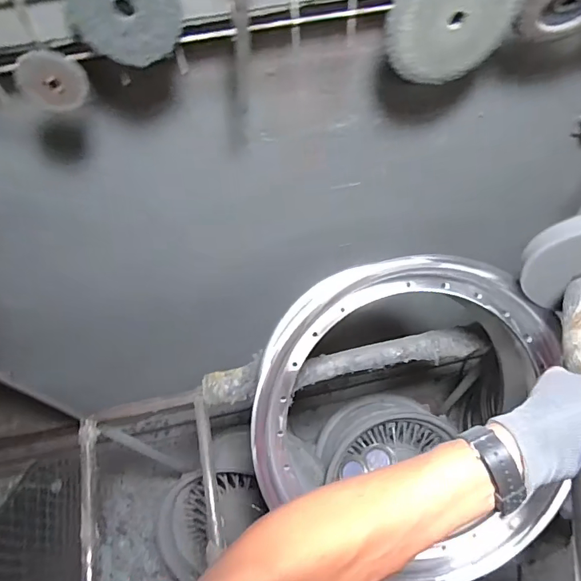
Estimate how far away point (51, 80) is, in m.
0.39
